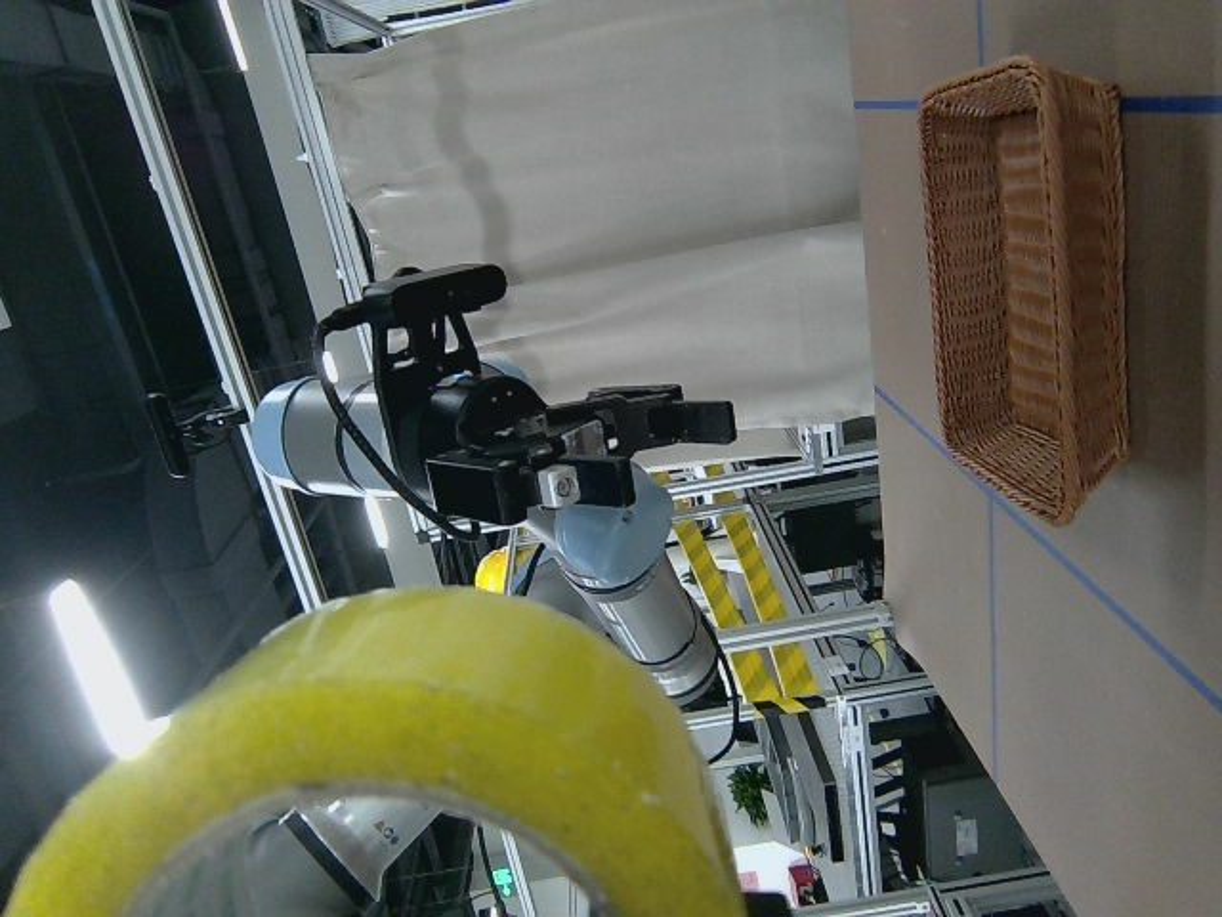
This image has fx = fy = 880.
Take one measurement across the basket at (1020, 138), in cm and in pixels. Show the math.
Physical span: about 34.1 cm
Opposite edges: (1016, 58), (1037, 514)
Apparent span = sqrt((1037 - 1016)^2 + (514 - 58)^2) = 456 px
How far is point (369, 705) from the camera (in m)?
0.112
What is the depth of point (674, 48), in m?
1.666
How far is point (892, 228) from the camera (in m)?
1.116
